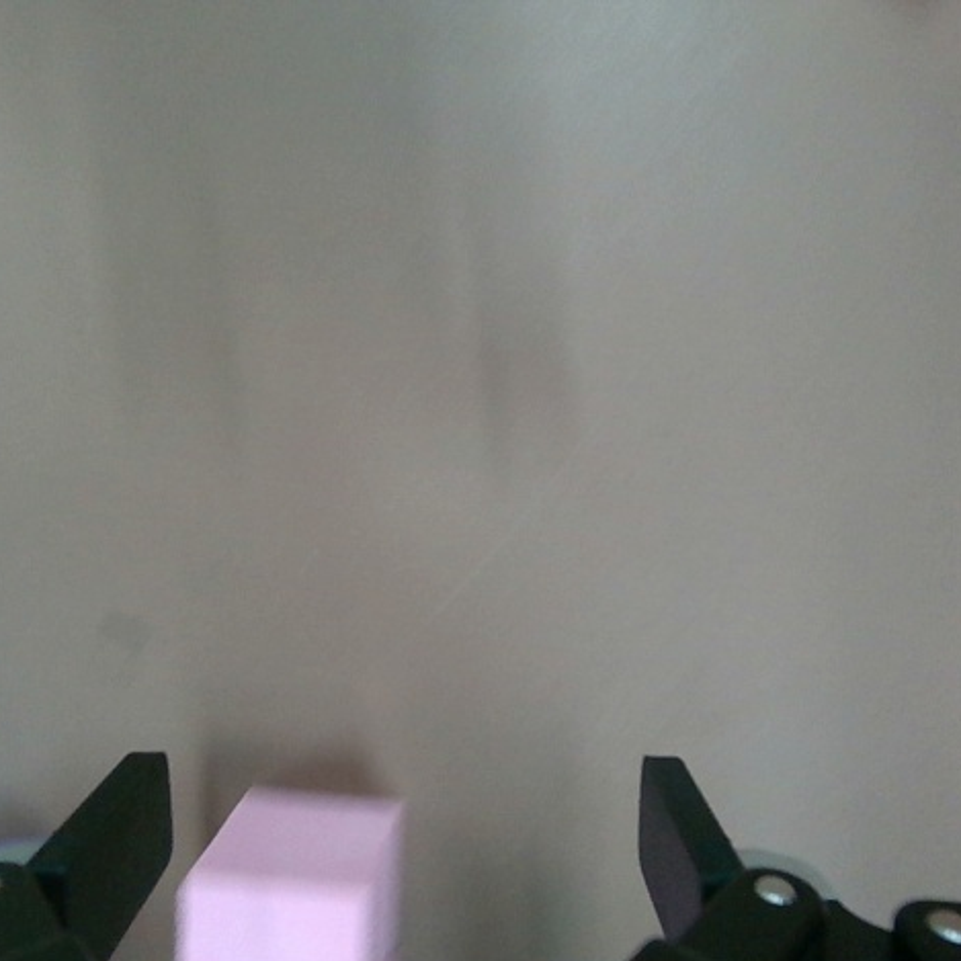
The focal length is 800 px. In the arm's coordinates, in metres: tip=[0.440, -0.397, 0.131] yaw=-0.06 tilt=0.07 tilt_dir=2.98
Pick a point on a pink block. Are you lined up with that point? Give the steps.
Pink block: pixel (294, 886)
Spot straight below the gripper: (455, 634)
Offset right in the image: about -0.051 m
Offset up in the image: about -0.071 m
Image right, in the arm's axes = (cos(yaw), sin(yaw)) = (cos(-0.06), sin(-0.06)) = (0.998, -0.060)
Image up, in the arm's axes = (-sin(yaw), cos(yaw)) = (0.060, 0.998)
Move = offset right * image right + offset up * image up = -0.051 * (0.998, -0.060) + (-0.071) * (0.060, 0.998) = (-0.055, -0.068) m
Goal = tip + move = (0.440, -0.397) + (-0.055, -0.068) = (0.385, -0.465) m
Length of the move = sqrt((-0.055)^2 + (-0.068)^2) = 0.087 m
Lined up (within 0.02 m)? 0.087 >= 0.02, so no
